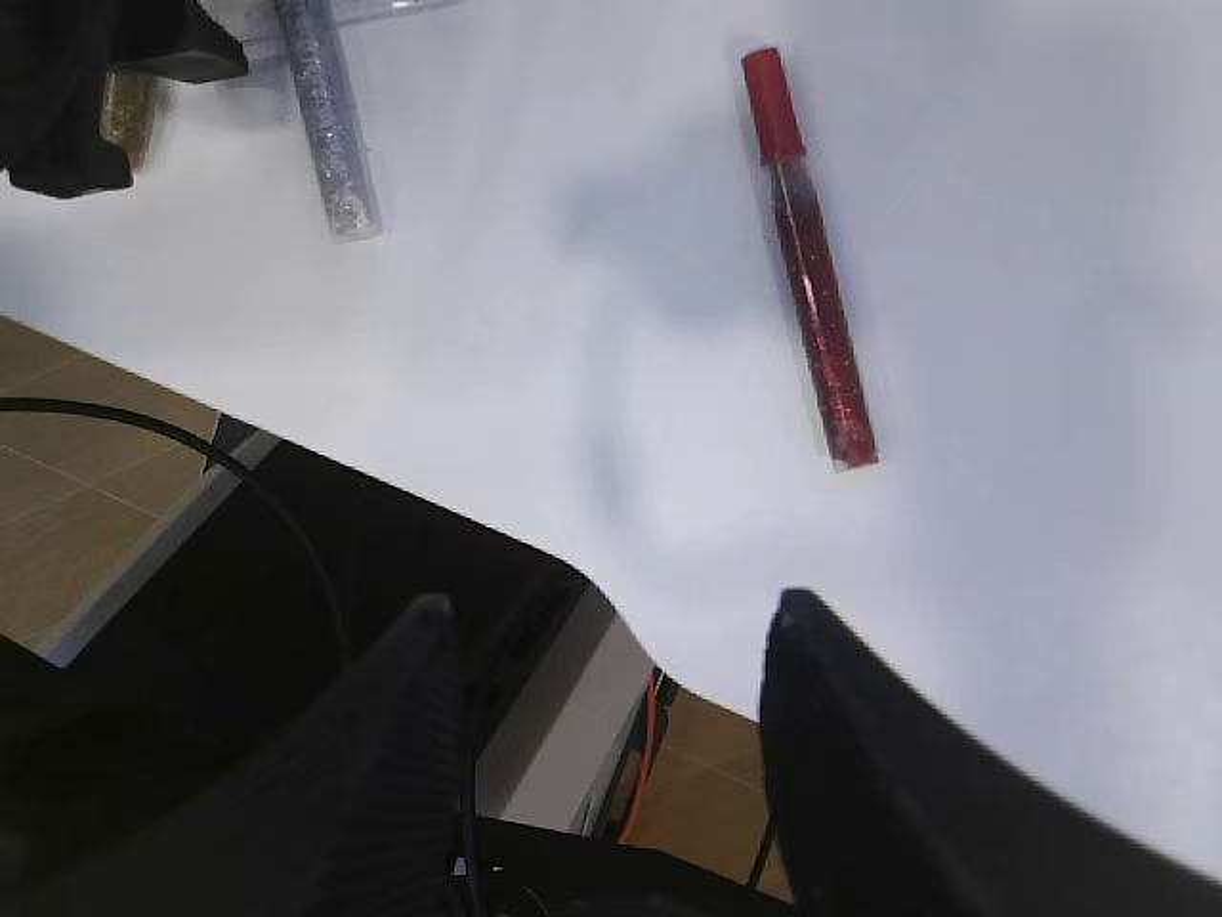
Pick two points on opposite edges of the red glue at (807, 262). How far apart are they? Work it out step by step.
Physical size ≈ 12.9 cm
Edges: (757, 50), (856, 466)
Apparent size = √((856 − 757)² + (466 − 50)²) = 428 px
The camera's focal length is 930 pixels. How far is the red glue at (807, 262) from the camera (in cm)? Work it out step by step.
Distance from the camera = focal length × physical size ÷ apparent size = 930 × 12.9 ÷ 428 = 28.0 cm
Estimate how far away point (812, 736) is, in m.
0.097
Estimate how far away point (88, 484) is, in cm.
132.3
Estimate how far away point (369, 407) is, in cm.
32.2
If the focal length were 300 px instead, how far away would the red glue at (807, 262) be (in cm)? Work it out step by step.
Distance from the camera = focal length × physical size ÷ apparent size = 300 × 12.9 ÷ 428 = 9.0 cm
